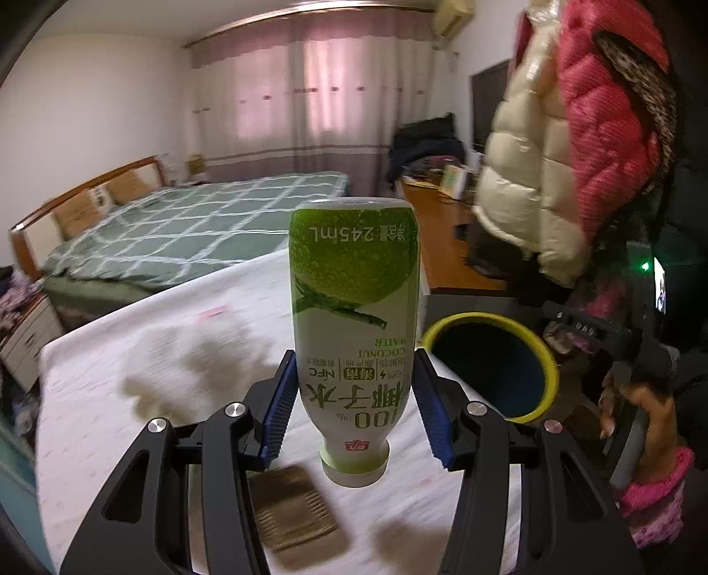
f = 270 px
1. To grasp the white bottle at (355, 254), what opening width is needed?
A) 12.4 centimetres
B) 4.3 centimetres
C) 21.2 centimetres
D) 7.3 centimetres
B) 4.3 centimetres
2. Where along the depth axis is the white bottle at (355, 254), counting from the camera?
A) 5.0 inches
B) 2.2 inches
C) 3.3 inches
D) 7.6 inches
C) 3.3 inches
